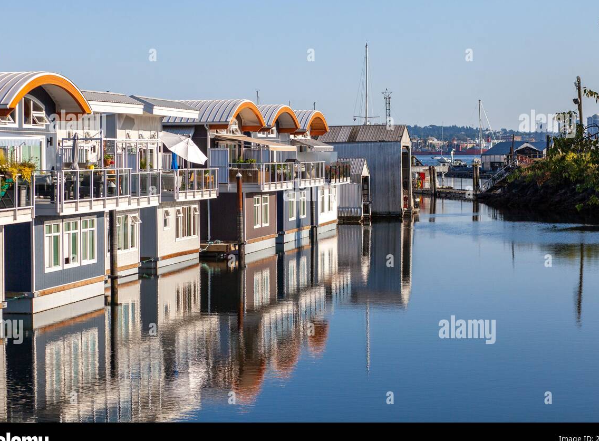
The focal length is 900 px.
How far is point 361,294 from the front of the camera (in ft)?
113

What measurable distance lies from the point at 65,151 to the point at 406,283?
14.7m

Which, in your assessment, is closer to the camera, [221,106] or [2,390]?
[2,390]

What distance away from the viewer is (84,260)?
98.4 feet

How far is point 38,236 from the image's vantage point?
27.1 meters

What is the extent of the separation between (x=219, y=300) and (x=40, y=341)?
348 inches

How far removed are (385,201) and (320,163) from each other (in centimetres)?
1598

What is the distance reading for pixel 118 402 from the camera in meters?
19.0

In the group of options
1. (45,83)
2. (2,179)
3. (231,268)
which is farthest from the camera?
(231,268)

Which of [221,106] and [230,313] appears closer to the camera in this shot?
[230,313]

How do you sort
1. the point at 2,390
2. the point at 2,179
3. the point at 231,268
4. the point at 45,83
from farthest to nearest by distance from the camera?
the point at 231,268
the point at 45,83
the point at 2,179
the point at 2,390

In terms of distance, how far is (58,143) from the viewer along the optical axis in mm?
31623

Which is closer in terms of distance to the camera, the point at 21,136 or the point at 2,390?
the point at 2,390

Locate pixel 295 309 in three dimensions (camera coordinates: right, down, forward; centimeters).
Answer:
(-14, 306, 3103)

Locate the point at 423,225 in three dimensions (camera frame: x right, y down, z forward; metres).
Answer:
(9.12, 0.37, 66.07)

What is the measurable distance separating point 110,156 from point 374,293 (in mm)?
11191

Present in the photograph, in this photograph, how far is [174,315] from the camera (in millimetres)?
28927

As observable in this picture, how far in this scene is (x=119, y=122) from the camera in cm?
3718

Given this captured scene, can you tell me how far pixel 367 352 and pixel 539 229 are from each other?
41984 millimetres

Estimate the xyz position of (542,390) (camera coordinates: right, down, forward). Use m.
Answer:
(5.42, 3.79, 20.02)

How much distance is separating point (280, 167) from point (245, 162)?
3.67 meters

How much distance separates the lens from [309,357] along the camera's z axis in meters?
23.4

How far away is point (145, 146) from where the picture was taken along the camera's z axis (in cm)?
3811
